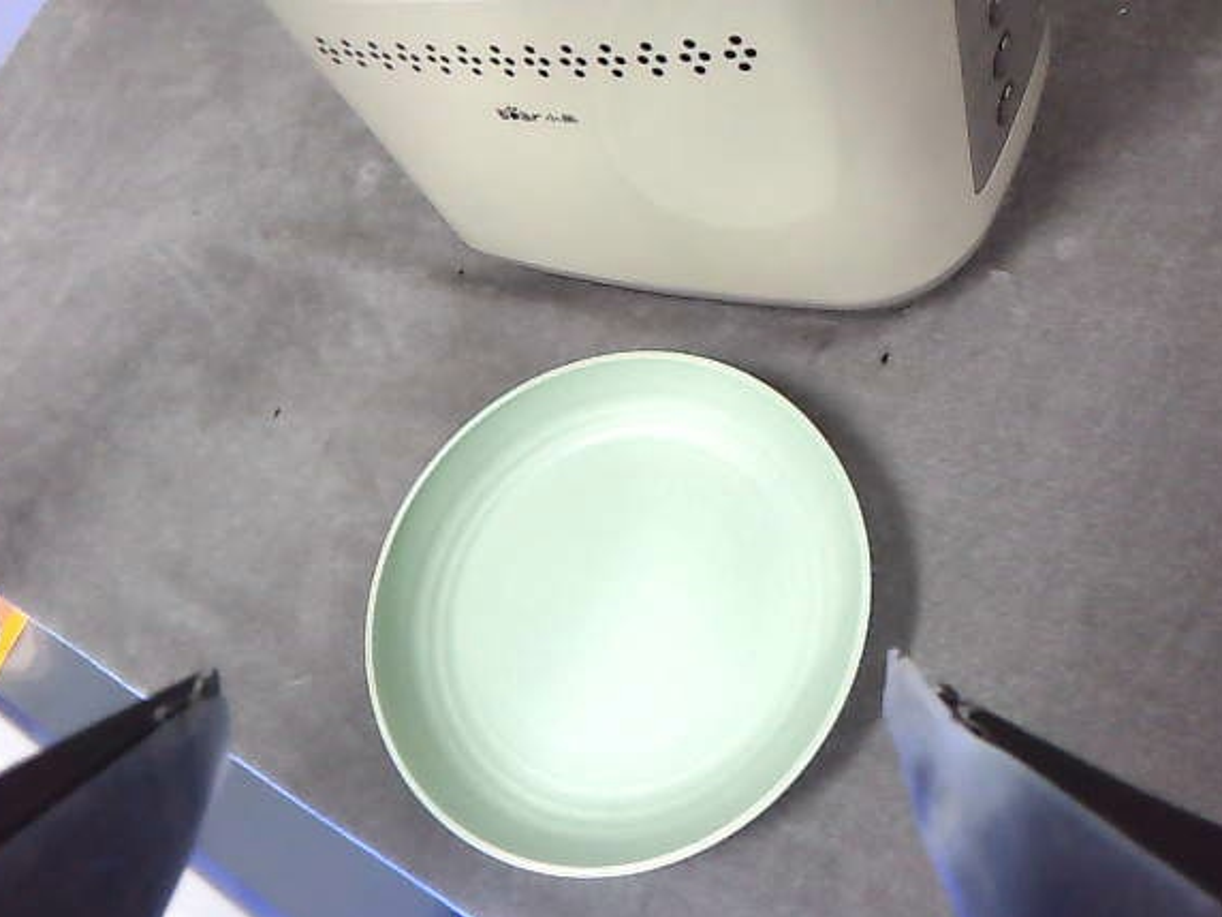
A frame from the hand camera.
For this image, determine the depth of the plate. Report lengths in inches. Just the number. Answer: 14.7
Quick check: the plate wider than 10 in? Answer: No.
